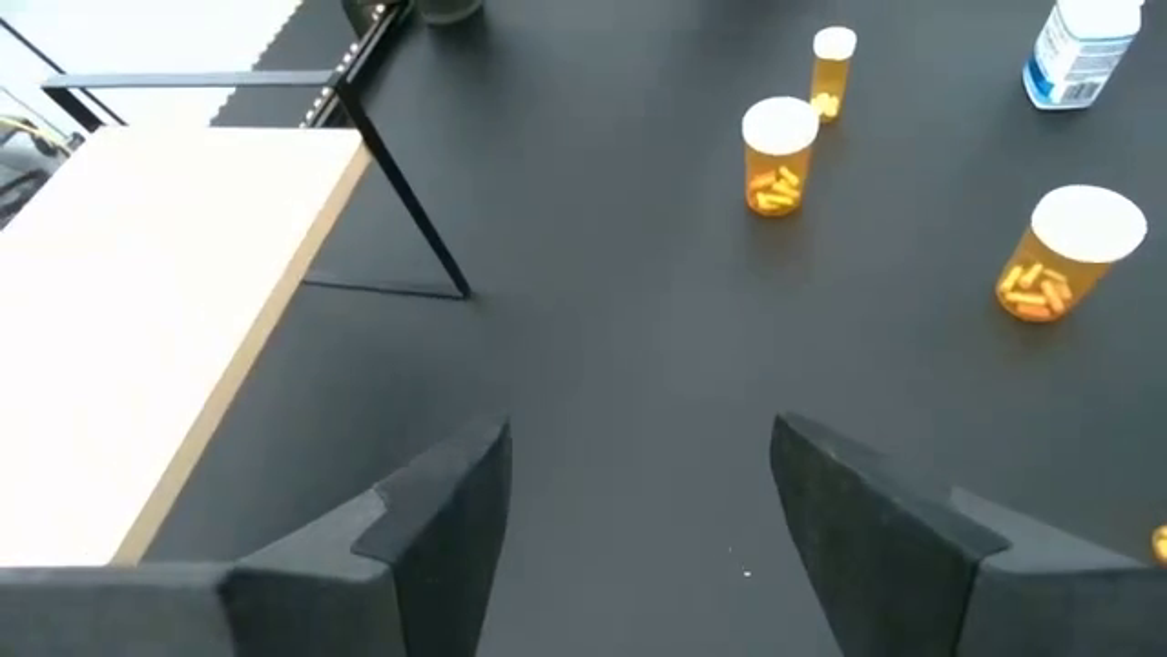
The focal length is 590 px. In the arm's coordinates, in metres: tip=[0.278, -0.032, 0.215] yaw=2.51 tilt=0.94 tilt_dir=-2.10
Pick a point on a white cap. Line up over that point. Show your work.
White cap: at (1087, 221)
Spot straight below the gripper: (674, 614)
Offset right in the picture: about 0.222 m
Offset up in the picture: about 0.164 m
Picture right, in the arm's axes = (cos(yaw), sin(yaw)) = (cos(2.51), sin(2.51)) = (-0.807, 0.590)
Picture up, in the arm's axes = (-sin(yaw), cos(yaw)) = (-0.590, -0.807)
Move = offset right * picture right + offset up * picture up = 0.222 * (-0.807, 0.590) + 0.164 * (-0.590, -0.807) = (-0.276, -0.001) m
Goal = tip + move = (0.278, -0.032) + (-0.276, -0.001) = (0.002, -0.033) m
Length of the move = sqrt((-0.276)^2 + (-0.001)^2) = 0.276 m
Already lined up (within 0.02 m)? 0.276 >= 0.02, so no
